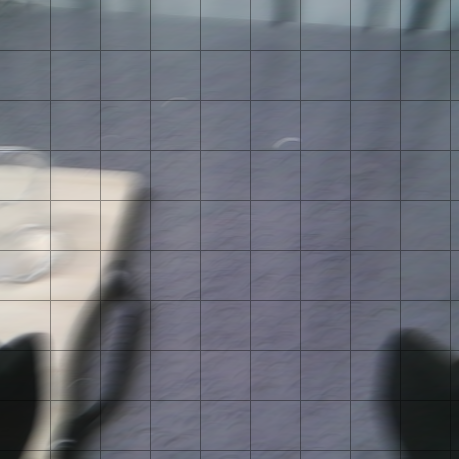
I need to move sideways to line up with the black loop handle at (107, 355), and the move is 6.1 centimetres to the left.
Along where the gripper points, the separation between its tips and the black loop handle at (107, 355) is 13.1 centimetres.
